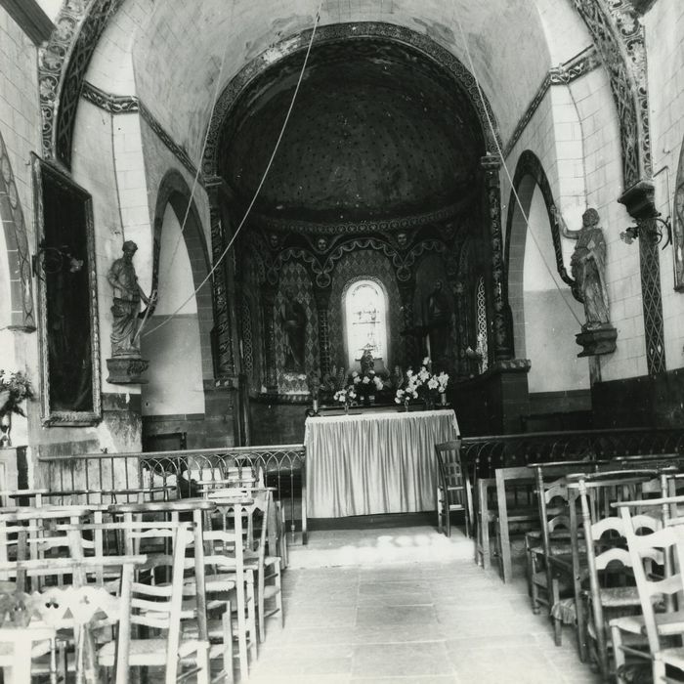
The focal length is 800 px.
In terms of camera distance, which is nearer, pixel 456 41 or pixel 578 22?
pixel 578 22

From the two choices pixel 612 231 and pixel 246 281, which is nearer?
pixel 612 231

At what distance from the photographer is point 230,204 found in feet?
44.4

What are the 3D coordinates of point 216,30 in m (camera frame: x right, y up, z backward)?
(-1.74, 4.32, -11.16)

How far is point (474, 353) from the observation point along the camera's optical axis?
13.8 meters

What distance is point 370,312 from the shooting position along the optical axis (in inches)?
650

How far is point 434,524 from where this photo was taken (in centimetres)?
799

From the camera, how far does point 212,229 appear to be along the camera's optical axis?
1274 cm

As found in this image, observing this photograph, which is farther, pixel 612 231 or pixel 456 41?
pixel 456 41

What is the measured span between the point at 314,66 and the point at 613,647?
38.4 feet

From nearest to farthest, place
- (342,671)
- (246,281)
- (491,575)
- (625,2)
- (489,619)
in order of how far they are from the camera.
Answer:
(342,671)
(489,619)
(491,575)
(625,2)
(246,281)

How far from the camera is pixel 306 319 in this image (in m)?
16.1

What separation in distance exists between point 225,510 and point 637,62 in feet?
20.1

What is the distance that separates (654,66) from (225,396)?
770cm

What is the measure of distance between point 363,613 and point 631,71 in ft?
19.3

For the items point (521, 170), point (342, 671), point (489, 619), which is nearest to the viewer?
point (342, 671)

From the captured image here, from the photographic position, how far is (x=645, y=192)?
761 cm

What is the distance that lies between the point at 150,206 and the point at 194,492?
3.59 m

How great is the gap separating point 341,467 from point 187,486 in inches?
102

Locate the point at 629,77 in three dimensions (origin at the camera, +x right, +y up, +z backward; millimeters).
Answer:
(2835, 2604, -7918)

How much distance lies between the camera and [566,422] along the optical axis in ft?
36.5

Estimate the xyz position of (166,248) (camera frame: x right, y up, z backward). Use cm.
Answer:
(-263, 140, -1205)

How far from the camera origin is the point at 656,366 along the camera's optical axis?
7.71 meters
